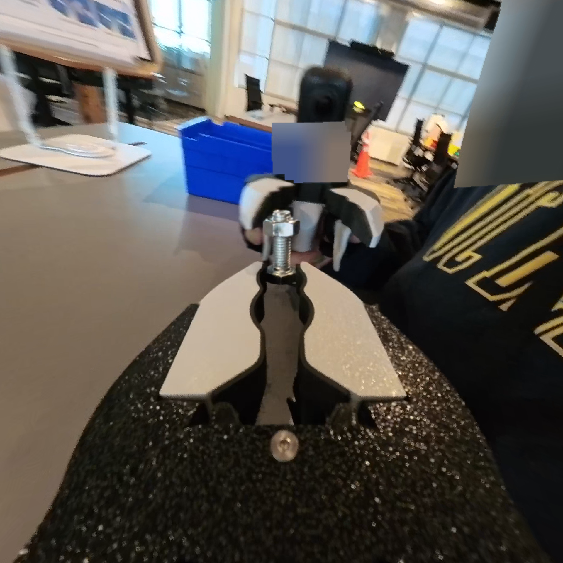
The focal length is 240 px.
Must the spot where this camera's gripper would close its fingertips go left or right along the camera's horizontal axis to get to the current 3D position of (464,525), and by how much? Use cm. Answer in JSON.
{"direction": "right", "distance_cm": 3.1}

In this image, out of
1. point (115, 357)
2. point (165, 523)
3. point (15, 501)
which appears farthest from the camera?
point (115, 357)

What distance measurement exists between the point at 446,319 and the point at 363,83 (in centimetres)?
574.7

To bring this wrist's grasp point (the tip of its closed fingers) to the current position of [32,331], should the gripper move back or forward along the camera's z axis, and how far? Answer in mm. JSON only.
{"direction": "forward", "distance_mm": 35}

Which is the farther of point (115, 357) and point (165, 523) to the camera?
point (115, 357)

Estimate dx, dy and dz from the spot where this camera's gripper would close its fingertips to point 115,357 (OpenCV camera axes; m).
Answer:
(-0.125, 0.067, 0.034)

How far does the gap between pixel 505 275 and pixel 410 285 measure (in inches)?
2.71

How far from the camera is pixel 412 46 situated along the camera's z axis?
191.67 inches

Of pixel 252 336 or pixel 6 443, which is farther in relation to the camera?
pixel 6 443

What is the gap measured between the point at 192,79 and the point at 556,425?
22.237 feet

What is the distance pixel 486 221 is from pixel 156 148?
0.715 metres

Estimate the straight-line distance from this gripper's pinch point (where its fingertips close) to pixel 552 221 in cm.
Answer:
16.8

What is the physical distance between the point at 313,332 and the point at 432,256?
0.178 meters

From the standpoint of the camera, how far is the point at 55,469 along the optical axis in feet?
0.411

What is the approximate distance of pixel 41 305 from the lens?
0.648ft

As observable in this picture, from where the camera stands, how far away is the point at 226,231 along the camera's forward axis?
1.197 ft

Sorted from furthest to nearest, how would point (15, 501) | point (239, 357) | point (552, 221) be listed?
point (552, 221)
point (15, 501)
point (239, 357)

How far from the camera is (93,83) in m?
1.806

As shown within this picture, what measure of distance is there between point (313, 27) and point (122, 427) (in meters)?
7.226

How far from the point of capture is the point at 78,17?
37.3cm

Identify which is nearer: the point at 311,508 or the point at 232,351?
the point at 311,508

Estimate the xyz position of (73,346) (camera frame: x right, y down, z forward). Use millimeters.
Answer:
(-156, 49, 177)

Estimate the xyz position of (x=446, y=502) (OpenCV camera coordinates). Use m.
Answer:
(0.030, 0.040, 0.042)

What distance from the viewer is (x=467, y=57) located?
4.874 metres

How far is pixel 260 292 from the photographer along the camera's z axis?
10.2 cm

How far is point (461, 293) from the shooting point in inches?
6.72

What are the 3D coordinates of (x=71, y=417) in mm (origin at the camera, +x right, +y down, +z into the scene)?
(-128, 83, 144)
